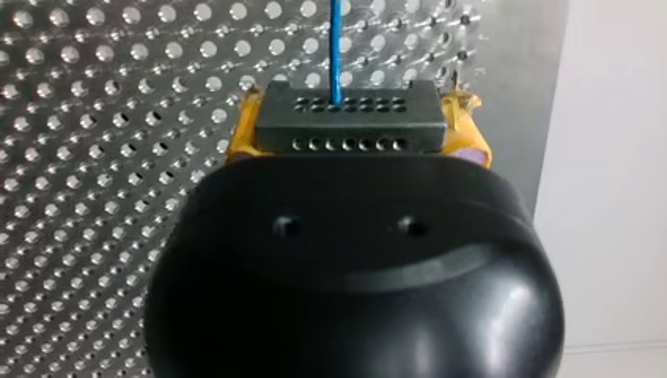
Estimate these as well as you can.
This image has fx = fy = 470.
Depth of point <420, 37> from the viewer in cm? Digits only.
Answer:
28.2
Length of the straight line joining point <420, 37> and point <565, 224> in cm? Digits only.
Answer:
86.9
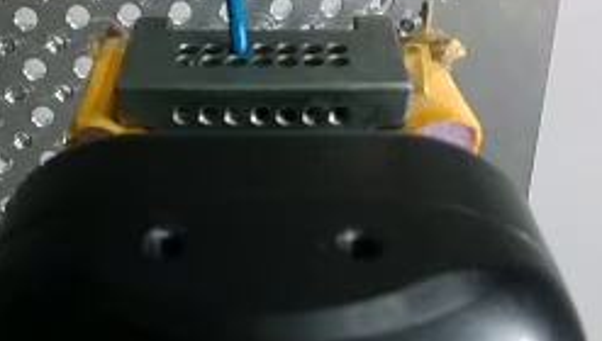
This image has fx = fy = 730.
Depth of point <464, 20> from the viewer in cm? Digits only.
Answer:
30.8
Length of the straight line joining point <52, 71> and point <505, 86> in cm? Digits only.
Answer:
19.0
